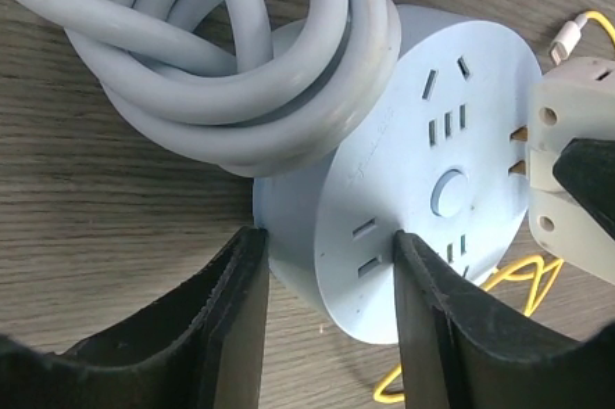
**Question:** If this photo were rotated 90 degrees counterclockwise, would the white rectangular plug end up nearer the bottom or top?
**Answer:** top

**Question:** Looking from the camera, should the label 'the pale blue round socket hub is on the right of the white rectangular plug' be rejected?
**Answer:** yes

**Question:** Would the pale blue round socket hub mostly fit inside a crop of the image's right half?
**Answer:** yes

